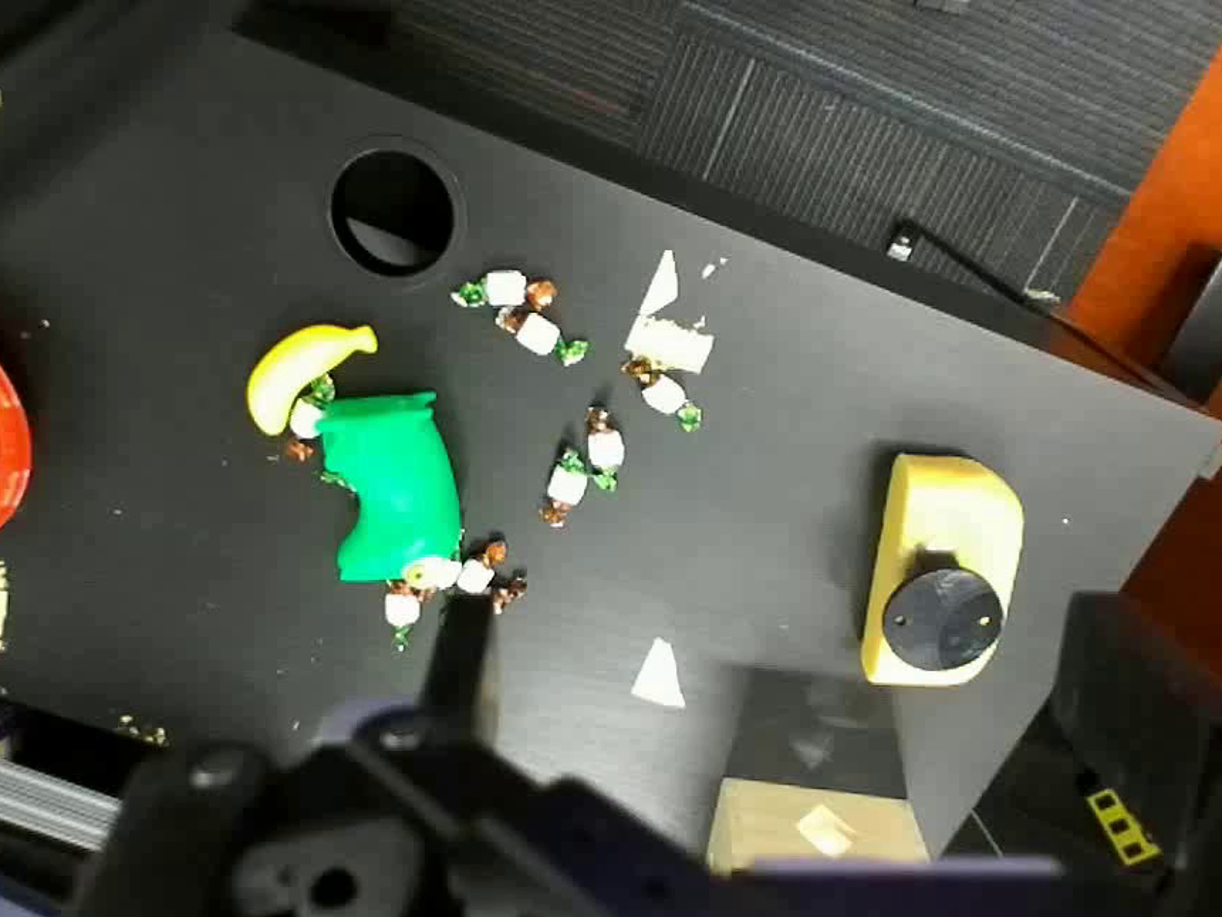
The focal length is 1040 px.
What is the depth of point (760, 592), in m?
0.716
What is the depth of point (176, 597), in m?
0.729
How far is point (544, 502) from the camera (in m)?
0.692
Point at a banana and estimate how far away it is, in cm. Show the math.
Location: (303, 371)
Edge pixels: (248, 416), (348, 327)
Apparent size = sqrt((348 - 248)^2 + (416 - 327)^2) = 134 px
Actual size ≈ 8.4 cm
Distance = focal length * actual size / apparent size = 1040 * 8.4 / 134 = 65.2 cm
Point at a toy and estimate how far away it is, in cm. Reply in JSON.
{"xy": [394, 492], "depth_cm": 63.5}
